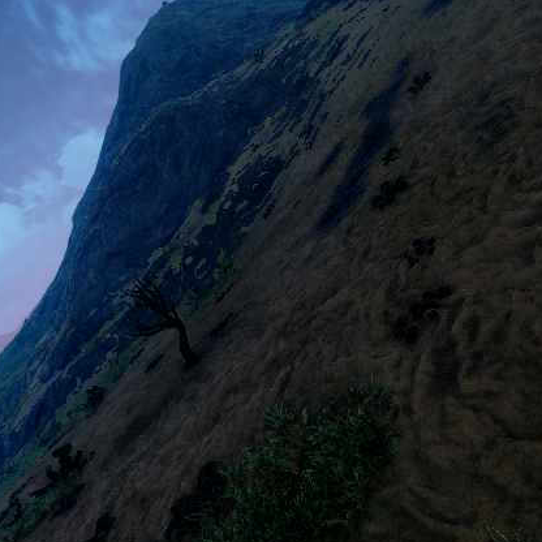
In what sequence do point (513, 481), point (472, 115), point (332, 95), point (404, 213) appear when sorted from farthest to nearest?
point (332, 95) → point (472, 115) → point (404, 213) → point (513, 481)

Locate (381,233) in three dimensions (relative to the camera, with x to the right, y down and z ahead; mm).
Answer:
(1428, -502, 5329)

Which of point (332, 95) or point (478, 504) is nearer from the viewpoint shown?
point (478, 504)

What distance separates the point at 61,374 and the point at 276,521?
2286 cm

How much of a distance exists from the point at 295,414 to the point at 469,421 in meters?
1.76

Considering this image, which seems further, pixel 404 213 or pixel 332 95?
pixel 332 95

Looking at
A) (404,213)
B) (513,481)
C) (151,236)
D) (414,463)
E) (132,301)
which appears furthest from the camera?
(151,236)

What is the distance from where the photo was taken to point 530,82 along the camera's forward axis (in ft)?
16.0

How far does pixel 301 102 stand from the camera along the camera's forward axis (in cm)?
1736

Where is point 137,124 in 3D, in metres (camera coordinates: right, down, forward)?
(-12.61, -13.99, 38.56)

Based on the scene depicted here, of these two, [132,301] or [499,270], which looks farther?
[132,301]

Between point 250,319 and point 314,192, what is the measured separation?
466cm

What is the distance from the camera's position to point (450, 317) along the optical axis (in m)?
2.90

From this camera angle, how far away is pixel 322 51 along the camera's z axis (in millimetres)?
17443

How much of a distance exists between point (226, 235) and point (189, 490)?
1335cm

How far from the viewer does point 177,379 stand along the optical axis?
27.4 feet

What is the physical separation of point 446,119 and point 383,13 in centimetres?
1052

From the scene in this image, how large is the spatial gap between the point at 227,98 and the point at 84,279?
1532cm

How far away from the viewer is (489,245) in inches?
124

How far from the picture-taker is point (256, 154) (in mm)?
18356

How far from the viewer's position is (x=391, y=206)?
577cm

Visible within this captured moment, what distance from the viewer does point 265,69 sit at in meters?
22.0

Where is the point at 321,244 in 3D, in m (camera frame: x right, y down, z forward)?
(0.89, -0.51, 7.34)
